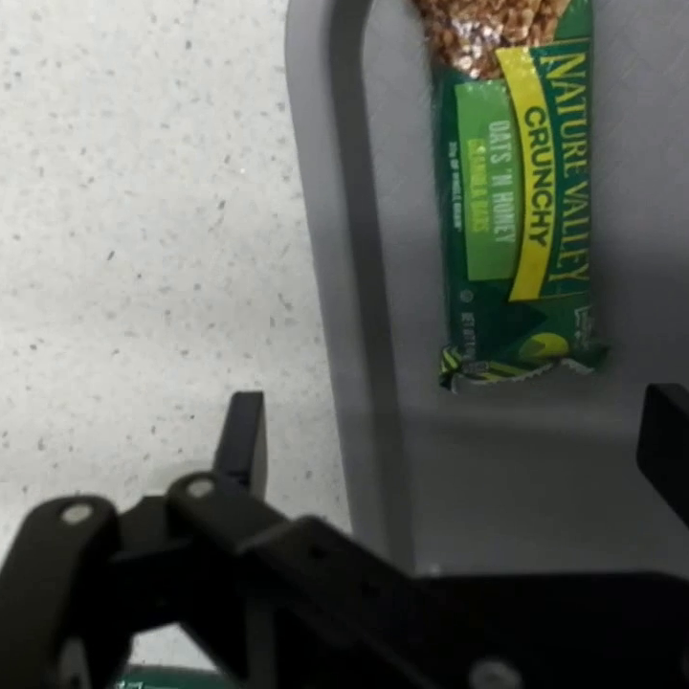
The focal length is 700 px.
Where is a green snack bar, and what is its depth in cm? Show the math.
Position in the image: (513, 70)
Opposite edges: (438, 194), (589, 184)
Apparent span = sqrt((589 - 438)^2 + (194 - 184)^2) = 151 px
Real span: about 3.9 cm
Distance from the camera = focal length * real span / apparent span = 700 * 3.9 / 151 = 18.1 cm
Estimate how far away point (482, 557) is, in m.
0.25
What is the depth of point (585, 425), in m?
0.23
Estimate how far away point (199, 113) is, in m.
0.21
